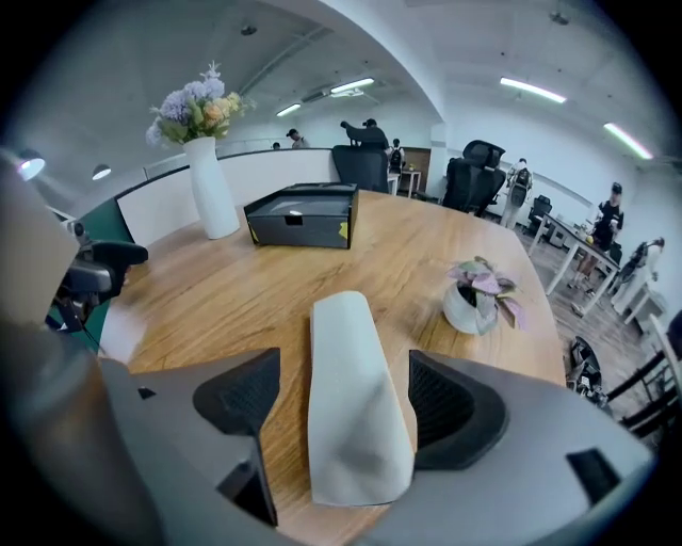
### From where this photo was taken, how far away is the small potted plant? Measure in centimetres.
That's 11.5 cm.

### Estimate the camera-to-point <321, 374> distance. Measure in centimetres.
Around 11.0 cm.

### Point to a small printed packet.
No small printed packet in view, so I can't say.

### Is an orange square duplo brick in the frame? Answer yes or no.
No.

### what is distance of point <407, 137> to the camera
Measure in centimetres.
347.2 cm from the camera.

